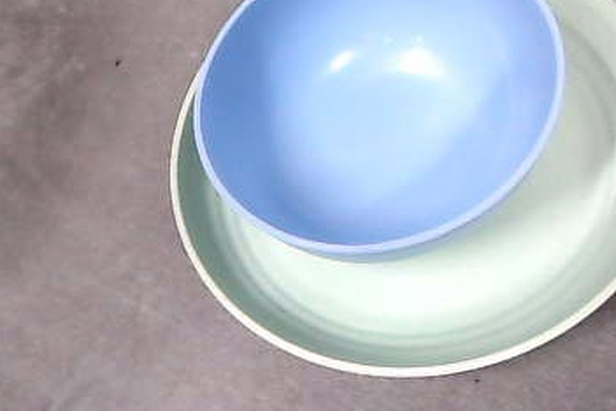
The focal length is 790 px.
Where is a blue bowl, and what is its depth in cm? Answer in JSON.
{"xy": [379, 92], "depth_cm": 35.5}
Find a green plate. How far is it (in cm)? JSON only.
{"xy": [583, 274], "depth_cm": 29.0}
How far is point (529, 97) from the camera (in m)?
0.302
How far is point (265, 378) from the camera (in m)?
0.325
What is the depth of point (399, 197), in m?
0.334
